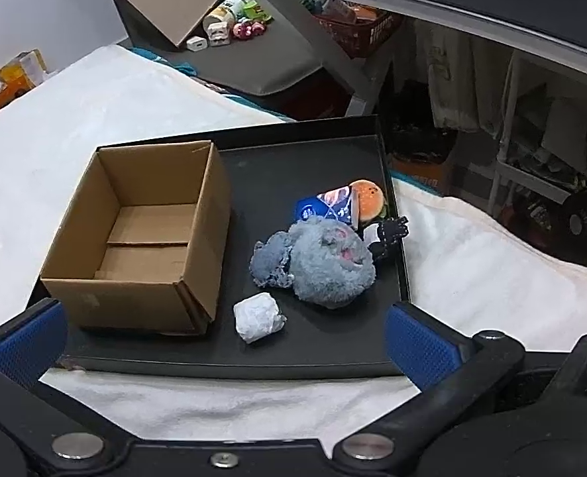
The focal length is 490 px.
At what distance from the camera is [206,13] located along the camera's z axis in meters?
1.05

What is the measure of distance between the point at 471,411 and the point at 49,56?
6.832 ft

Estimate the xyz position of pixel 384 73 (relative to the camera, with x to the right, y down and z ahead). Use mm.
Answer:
(207, -356, 1026)

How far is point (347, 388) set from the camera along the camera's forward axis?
0.45 m

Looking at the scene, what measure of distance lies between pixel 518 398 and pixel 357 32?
2.780ft

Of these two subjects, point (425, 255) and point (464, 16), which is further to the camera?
point (425, 255)

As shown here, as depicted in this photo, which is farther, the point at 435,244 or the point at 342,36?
the point at 342,36

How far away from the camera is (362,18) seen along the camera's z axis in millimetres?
860

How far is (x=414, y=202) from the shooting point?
22.77 inches

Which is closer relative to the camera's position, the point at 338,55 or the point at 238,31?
the point at 338,55

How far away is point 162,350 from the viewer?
49.4 centimetres

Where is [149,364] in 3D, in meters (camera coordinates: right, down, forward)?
(-0.138, 0.125, 0.458)

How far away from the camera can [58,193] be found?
688 millimetres

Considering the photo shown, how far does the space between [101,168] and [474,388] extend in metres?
0.57

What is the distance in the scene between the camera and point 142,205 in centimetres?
62.5

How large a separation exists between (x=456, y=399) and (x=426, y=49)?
0.90m

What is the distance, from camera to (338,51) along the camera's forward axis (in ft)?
2.81
